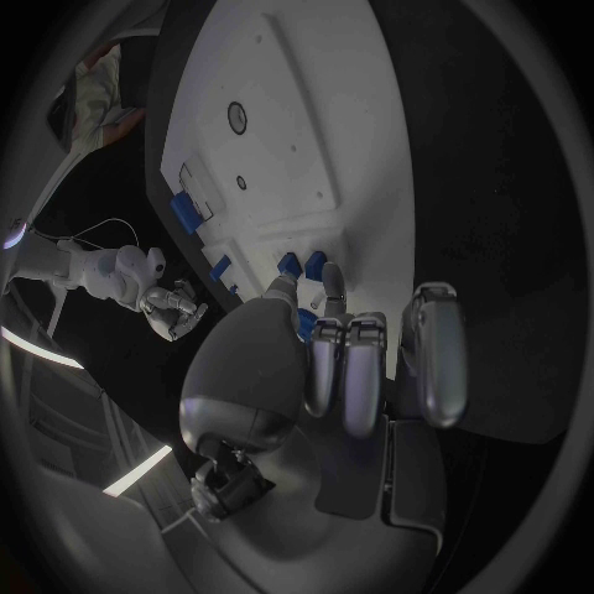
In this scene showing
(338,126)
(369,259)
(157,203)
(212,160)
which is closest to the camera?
(338,126)

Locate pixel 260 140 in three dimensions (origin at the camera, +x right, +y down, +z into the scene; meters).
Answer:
(-0.029, -0.092, 0.102)

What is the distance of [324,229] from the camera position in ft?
0.433

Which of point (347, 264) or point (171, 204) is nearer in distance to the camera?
point (347, 264)

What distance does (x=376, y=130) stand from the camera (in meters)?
0.069

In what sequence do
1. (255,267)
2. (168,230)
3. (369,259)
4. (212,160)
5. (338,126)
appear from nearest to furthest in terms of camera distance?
(338,126) < (369,259) < (212,160) < (255,267) < (168,230)

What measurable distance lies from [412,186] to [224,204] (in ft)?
0.666

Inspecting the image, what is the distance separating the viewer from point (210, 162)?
0.512ft

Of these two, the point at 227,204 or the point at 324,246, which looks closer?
the point at 324,246

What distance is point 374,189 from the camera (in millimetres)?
92

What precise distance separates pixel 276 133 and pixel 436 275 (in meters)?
0.137

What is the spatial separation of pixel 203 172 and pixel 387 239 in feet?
0.681

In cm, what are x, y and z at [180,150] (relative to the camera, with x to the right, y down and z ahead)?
(-17.0, -16.8, 16.9)

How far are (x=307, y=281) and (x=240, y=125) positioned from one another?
0.443 ft

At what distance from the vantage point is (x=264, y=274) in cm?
24.8

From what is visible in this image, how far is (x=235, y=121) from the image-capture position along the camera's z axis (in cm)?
10.0

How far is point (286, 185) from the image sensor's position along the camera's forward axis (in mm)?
117

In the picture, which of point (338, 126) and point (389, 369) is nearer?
point (338, 126)

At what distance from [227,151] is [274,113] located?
65 mm

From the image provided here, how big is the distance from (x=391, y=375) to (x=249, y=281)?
24.9 cm

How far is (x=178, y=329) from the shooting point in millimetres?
283

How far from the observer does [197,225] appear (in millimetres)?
248

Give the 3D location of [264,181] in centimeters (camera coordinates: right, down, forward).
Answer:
(-2.9, -7.7, 12.6)
